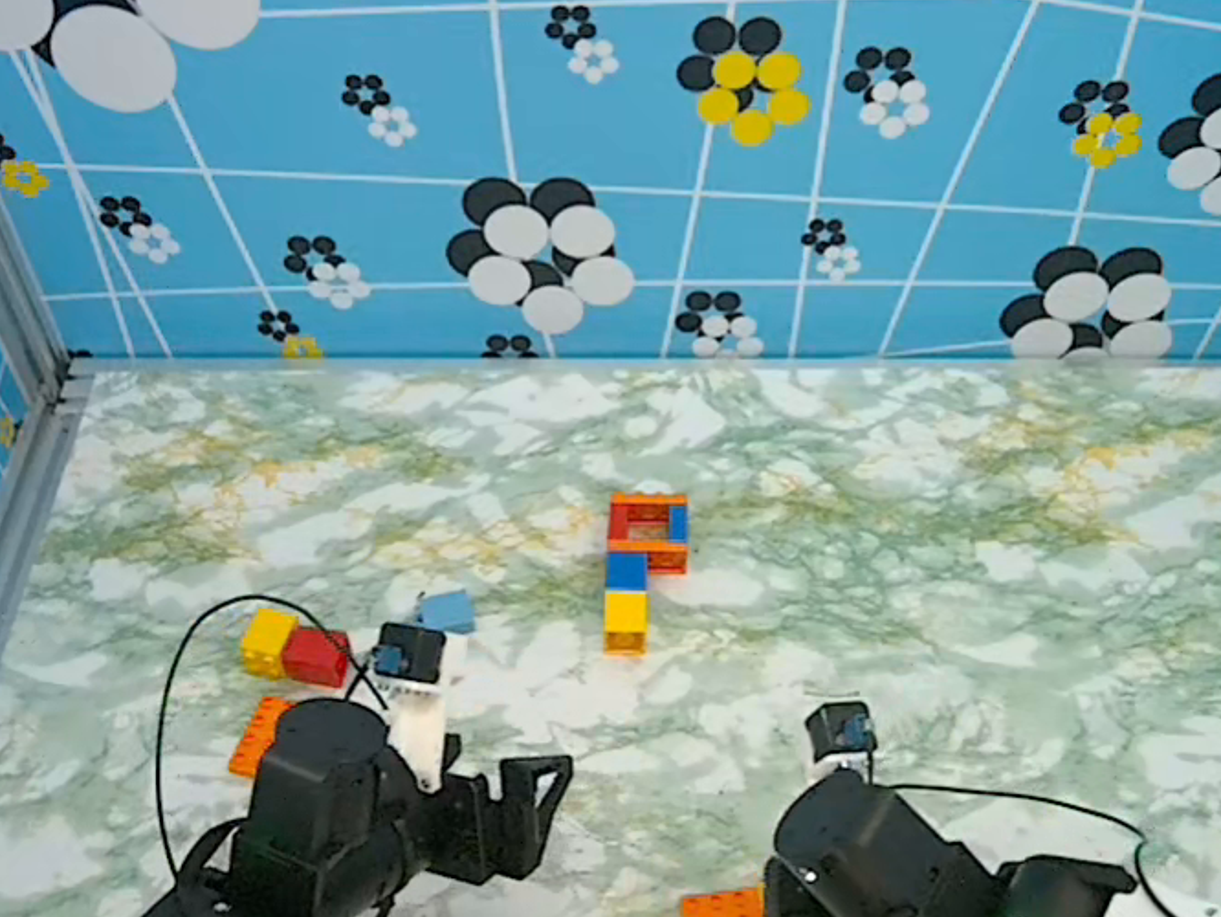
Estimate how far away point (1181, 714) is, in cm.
100.2
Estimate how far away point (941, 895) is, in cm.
64.1
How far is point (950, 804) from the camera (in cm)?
95.7
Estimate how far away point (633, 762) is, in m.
0.98
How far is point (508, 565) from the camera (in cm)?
108.8
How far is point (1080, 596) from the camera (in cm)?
106.7
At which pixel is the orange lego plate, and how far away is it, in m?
(651, 525), 1.104 m
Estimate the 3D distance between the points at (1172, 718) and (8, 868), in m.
0.84
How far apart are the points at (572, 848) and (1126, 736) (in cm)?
41.4
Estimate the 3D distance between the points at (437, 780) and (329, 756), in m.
0.11
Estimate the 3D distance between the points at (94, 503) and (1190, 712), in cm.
88.5
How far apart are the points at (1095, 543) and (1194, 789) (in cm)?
22.2
